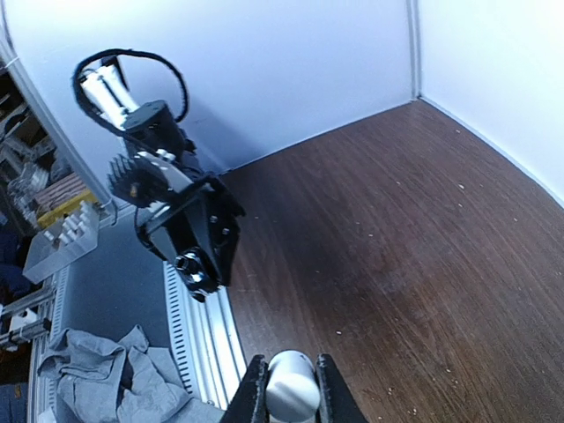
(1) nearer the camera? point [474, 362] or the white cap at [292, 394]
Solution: the white cap at [292, 394]
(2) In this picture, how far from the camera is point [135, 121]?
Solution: 286 mm
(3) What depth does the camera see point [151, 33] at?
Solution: 546 mm
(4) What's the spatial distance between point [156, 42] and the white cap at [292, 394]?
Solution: 718 mm
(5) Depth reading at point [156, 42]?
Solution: 564 mm
